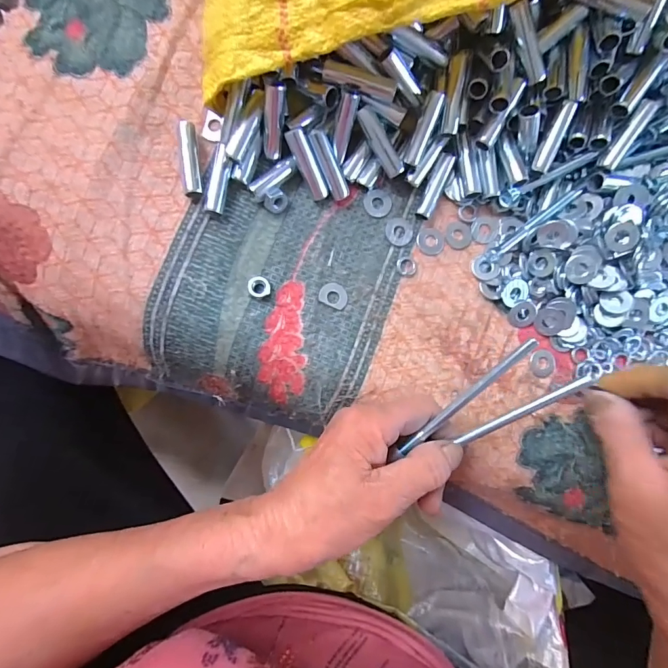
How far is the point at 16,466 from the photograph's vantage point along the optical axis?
272 millimetres

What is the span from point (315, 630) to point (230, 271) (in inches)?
10.05

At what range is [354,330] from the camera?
0.26m

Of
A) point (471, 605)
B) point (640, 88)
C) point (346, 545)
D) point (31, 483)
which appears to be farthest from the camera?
point (471, 605)

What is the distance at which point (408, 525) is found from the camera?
52.0 cm

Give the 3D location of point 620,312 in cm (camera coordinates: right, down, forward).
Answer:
(18.9, -1.5, 26.7)

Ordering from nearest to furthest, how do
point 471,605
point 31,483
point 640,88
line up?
1. point 640,88
2. point 31,483
3. point 471,605

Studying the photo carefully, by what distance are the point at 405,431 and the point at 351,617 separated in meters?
0.17

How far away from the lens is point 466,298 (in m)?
0.27

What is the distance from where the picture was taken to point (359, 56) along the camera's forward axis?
233 mm

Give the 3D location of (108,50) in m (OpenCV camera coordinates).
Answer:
(-0.135, -0.169, 0.242)

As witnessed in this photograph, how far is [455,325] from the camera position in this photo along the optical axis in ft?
0.89

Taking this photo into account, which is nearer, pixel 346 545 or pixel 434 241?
pixel 346 545

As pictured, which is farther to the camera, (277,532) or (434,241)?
(434,241)

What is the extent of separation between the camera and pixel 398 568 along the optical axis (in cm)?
49.0

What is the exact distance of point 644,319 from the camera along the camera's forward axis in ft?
0.89

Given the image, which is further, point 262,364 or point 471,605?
point 471,605

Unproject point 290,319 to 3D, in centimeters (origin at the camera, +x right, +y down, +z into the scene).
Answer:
(-2.7, -0.9, 25.3)

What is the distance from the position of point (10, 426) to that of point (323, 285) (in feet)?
0.75

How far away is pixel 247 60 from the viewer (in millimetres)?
204

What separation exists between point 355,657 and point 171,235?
0.30 m

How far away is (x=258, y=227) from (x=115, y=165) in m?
0.09

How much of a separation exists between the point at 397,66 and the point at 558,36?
98mm
